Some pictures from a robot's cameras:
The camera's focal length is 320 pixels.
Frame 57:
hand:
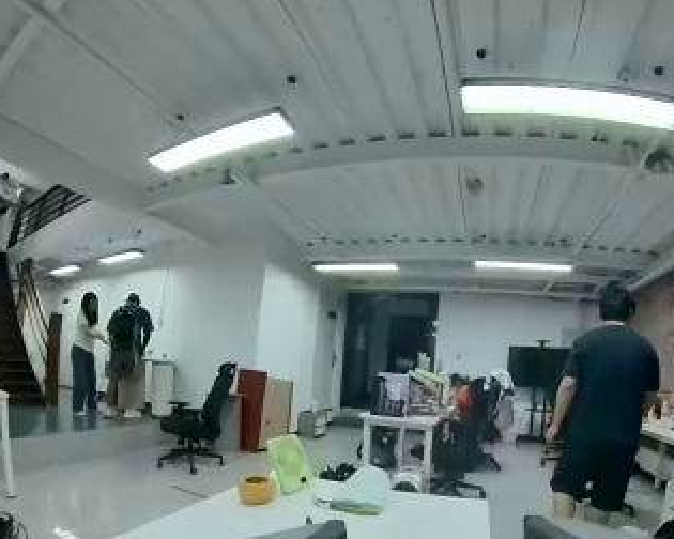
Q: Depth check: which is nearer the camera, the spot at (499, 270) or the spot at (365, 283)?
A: the spot at (499, 270)
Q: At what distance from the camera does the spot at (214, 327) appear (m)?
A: 4.31 m
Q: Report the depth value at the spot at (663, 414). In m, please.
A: 2.02 m
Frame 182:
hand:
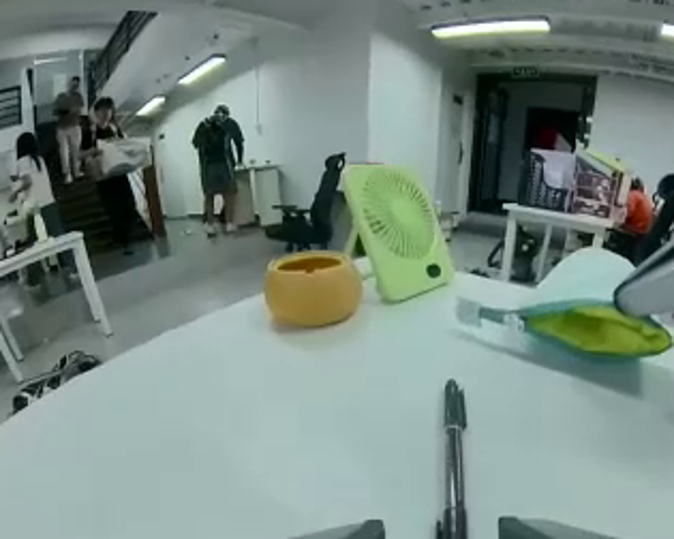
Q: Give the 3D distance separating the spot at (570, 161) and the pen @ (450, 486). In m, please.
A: 1.97 m
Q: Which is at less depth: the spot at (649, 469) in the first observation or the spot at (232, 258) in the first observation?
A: the spot at (649, 469) in the first observation
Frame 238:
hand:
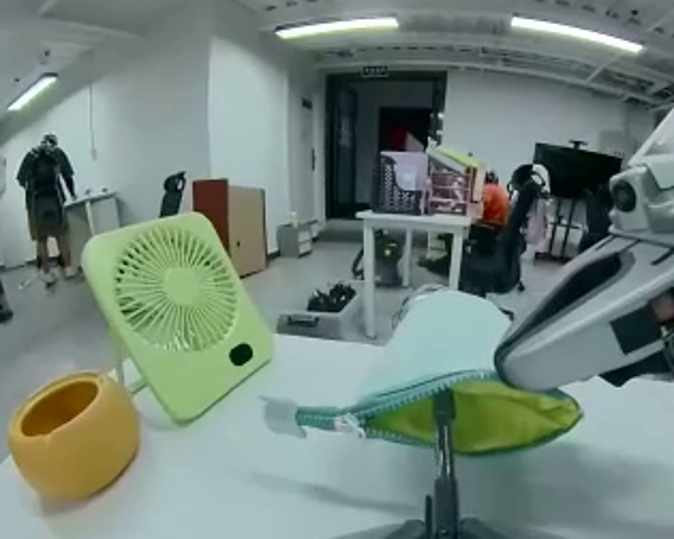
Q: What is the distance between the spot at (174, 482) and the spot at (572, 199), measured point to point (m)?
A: 5.07 m
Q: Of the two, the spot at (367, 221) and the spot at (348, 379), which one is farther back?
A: the spot at (367, 221)
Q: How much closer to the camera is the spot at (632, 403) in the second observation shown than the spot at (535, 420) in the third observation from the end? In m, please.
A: 3.69 m
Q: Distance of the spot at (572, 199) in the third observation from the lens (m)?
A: 3.85 m
